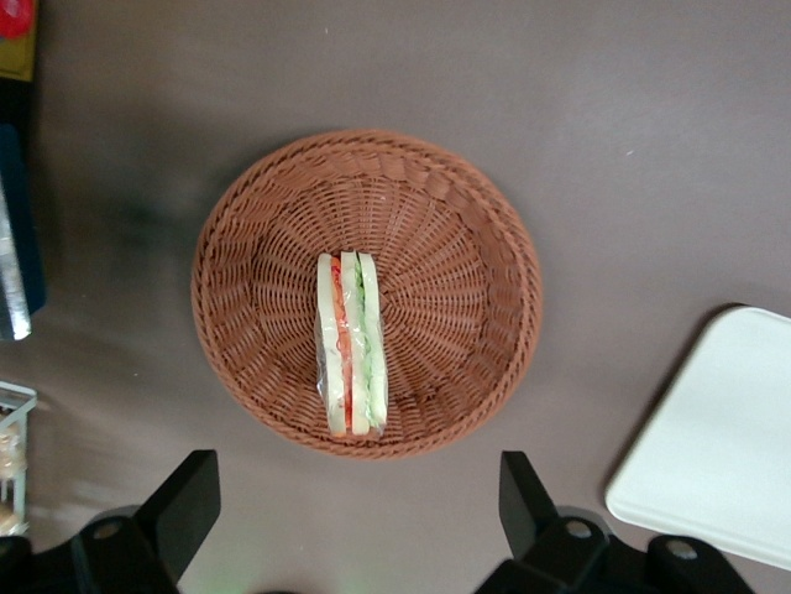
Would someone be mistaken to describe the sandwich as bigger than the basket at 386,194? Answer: Yes.
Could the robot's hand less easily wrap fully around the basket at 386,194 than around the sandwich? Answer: Yes.
